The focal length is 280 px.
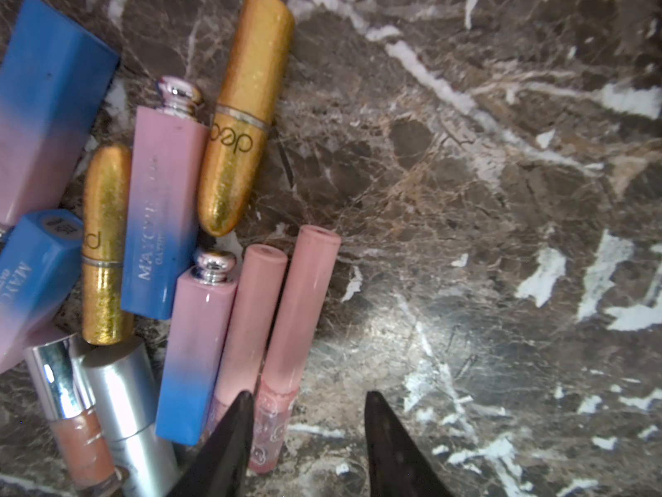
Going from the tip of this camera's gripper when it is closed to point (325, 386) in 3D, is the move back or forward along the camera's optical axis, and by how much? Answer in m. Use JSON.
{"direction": "forward", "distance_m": 0.038}

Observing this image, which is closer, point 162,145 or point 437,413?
point 162,145

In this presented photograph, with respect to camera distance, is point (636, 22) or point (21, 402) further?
point (21, 402)

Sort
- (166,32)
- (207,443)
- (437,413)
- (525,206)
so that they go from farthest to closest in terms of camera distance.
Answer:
(437,413) > (525,206) > (166,32) > (207,443)

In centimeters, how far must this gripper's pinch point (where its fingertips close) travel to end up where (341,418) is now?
5.2

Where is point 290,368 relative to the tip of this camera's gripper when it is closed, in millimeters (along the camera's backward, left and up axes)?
(-19, 9, 4)

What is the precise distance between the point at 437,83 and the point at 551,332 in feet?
0.37

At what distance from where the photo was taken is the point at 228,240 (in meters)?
0.12

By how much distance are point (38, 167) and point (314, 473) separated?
0.17 meters

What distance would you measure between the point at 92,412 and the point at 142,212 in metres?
0.09

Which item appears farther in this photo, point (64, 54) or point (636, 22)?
point (636, 22)

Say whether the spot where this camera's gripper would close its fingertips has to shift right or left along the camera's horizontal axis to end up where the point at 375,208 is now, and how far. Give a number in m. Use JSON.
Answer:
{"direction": "right", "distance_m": 0.025}

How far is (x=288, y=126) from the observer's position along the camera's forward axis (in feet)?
0.35

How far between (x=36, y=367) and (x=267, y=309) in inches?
3.73

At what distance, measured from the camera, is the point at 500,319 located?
129 millimetres

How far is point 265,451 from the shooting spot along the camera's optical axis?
0.12 meters

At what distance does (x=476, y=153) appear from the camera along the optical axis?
112 millimetres

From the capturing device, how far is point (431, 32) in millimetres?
102

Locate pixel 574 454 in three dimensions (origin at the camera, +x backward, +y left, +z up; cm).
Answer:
(-14.8, -11.9, -9.5)

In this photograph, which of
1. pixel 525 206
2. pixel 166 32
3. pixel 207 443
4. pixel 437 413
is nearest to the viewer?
pixel 207 443

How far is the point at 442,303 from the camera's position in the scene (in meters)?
0.13

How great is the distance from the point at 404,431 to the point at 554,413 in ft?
0.36

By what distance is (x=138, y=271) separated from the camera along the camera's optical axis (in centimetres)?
9.7

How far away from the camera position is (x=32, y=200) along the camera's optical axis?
93 mm

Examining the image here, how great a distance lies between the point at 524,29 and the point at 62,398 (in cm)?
22.0

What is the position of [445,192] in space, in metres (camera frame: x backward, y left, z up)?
(-0.115, -0.045, 0.021)

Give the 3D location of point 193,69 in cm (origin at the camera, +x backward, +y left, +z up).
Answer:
(-10.1, 5.2, 6.3)
